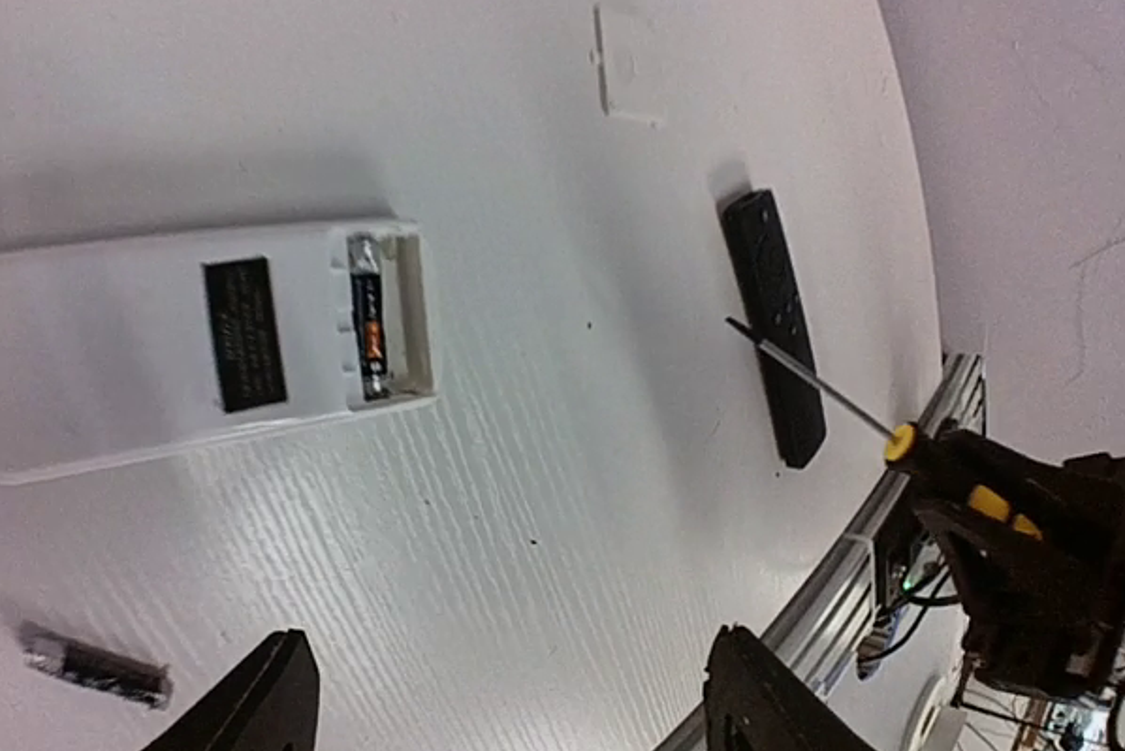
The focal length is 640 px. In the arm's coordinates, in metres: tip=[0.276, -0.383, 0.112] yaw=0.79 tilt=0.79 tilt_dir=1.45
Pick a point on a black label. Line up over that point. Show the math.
Black label: at (249, 364)
Where the gripper would land: (284, 522)
Offset right in the image ~ -0.015 m
Offset up in the image ~ 0.047 m
Image right, in the arm's axes = (cos(yaw), sin(yaw)) = (cos(0.79), sin(0.79)) = (0.704, 0.710)
Image up, in the arm's axes = (-sin(yaw), cos(yaw)) = (-0.710, 0.704)
Move = offset right * image right + offset up * image up = -0.015 * (0.704, 0.710) + 0.047 * (-0.710, 0.704) = (-0.044, 0.022) m
New position = tip + move = (0.276, -0.383) + (-0.044, 0.022) = (0.232, -0.361) m
Length of the move = sqrt((-0.044)**2 + 0.022**2) = 0.049 m
Lined up before moving (within 0.02 m)? 0.049 >= 0.02, so no
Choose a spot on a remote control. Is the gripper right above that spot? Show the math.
Remote control: at (755, 232)
Where the gripper would land: (284, 522)
Offset right in the image ~ 0.213 m
Offset up in the image ~ 0.106 m
Image right, in the arm's axes = (cos(yaw), sin(yaw)) = (cos(0.79), sin(0.79)) = (0.704, 0.710)
Image up, in the arm's axes = (-sin(yaw), cos(yaw)) = (-0.710, 0.704)
Move = offset right * image right + offset up * image up = 0.213 * (0.704, 0.710) + 0.106 * (-0.710, 0.704) = (0.075, 0.226) m
New position = tip + move = (0.276, -0.383) + (0.075, 0.226) = (0.351, -0.157) m
Length of the move = sqrt(0.075**2 + 0.226**2) = 0.238 m
Lined up (within 0.02 m)? 0.238 >= 0.02, so no
